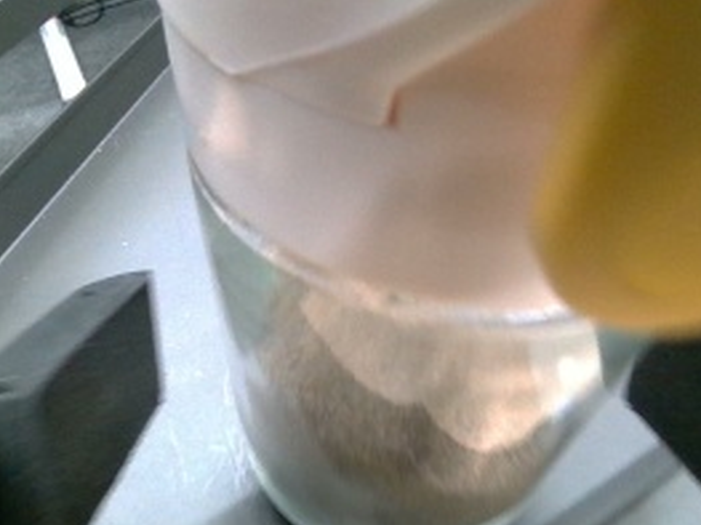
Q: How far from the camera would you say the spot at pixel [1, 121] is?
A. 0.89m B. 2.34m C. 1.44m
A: C. 1.44m
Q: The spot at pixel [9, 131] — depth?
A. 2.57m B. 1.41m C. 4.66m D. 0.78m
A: B. 1.41m
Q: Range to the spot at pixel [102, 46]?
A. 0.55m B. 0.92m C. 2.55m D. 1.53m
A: D. 1.53m
